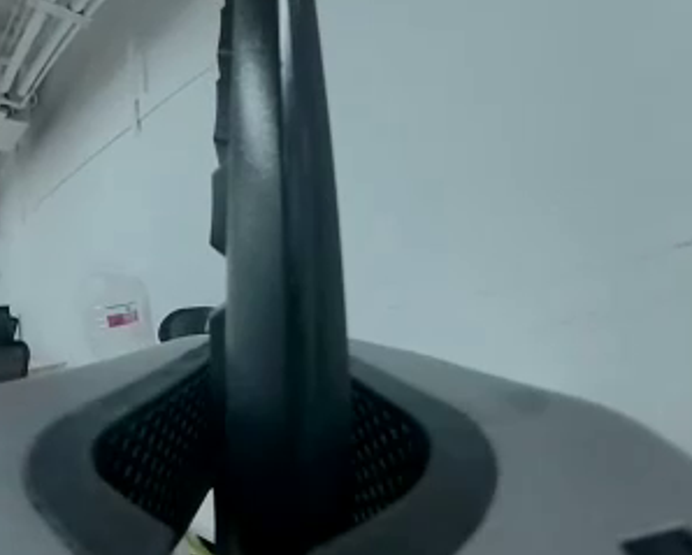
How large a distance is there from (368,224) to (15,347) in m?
1.936

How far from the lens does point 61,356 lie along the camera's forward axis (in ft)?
8.344

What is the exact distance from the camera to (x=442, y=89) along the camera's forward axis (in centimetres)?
83.2

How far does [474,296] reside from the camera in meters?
0.909

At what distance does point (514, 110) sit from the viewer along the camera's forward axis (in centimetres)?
77.0

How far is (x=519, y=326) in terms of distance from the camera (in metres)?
0.870

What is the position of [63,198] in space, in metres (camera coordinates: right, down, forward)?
(-2.179, -0.498, 2.138)

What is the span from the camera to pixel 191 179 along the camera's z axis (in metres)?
1.341

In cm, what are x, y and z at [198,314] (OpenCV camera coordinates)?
(-51.8, 15.2, 121.7)

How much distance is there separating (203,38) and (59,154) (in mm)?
1978

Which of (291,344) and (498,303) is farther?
(498,303)

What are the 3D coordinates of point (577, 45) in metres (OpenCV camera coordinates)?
(0.578, -0.491, 0.664)

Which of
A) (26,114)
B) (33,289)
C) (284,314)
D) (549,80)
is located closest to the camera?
(284,314)

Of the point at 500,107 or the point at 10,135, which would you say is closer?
the point at 500,107

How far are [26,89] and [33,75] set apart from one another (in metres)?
0.233

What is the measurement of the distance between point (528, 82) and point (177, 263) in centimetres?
146.3

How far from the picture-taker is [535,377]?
2.848 feet

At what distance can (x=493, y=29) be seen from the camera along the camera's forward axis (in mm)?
736

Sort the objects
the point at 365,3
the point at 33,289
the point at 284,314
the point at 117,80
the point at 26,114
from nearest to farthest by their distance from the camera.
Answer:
the point at 284,314 → the point at 365,3 → the point at 117,80 → the point at 26,114 → the point at 33,289

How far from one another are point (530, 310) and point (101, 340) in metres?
1.710

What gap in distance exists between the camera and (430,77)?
2.747 feet

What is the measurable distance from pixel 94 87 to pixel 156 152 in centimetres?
106.0

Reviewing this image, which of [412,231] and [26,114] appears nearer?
[412,231]
